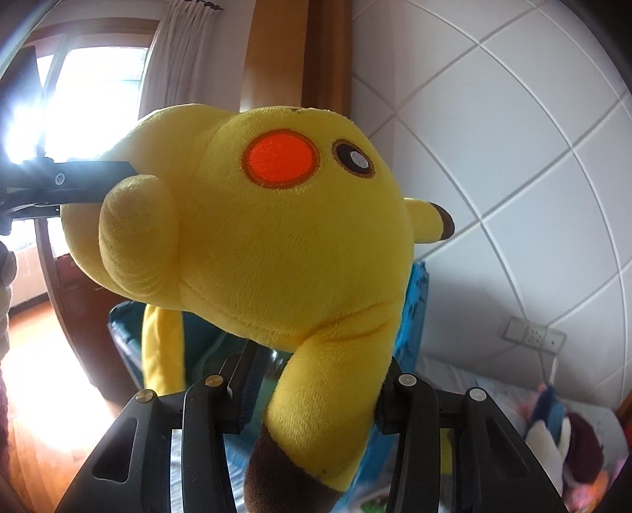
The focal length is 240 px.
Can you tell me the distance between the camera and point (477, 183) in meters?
0.556

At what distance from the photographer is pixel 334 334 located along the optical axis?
0.074m

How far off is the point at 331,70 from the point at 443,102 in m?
0.364

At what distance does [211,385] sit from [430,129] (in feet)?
2.623

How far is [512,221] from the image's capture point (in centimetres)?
52.0

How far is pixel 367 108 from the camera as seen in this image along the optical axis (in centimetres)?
67.3

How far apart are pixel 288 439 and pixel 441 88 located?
0.862m

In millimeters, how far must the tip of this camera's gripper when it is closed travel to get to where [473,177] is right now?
707

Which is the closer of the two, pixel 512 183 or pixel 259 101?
pixel 512 183

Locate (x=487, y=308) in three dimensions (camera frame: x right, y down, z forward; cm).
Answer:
(56.2, 12.2, 62.2)

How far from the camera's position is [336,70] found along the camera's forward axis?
578mm

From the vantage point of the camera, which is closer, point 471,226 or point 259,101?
point 471,226

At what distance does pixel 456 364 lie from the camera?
720 mm

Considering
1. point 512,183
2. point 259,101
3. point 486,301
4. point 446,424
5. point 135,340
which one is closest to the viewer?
point 446,424

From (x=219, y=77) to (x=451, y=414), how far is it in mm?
1580

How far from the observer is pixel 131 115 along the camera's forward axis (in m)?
0.905

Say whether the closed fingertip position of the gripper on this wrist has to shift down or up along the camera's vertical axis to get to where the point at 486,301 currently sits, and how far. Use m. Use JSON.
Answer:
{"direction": "down", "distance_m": 0.062}

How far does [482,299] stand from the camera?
0.628 m

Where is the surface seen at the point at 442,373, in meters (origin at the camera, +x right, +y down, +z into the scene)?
(0.392, 0.309, 0.606)

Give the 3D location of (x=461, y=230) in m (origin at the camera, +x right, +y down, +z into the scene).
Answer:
(0.452, -0.119, 0.623)

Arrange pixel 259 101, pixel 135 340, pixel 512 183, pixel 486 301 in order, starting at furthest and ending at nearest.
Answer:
pixel 259 101 > pixel 486 301 > pixel 512 183 > pixel 135 340

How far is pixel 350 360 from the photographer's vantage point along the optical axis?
71 millimetres

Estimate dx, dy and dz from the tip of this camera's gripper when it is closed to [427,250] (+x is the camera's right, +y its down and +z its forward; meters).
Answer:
(0.367, -0.098, 0.575)

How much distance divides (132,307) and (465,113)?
36.72 inches

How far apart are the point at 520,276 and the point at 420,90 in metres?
0.653

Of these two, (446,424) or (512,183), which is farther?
(512,183)

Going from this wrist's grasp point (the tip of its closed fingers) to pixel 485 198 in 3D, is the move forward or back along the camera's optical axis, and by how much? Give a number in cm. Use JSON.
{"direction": "forward", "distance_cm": 42.4}
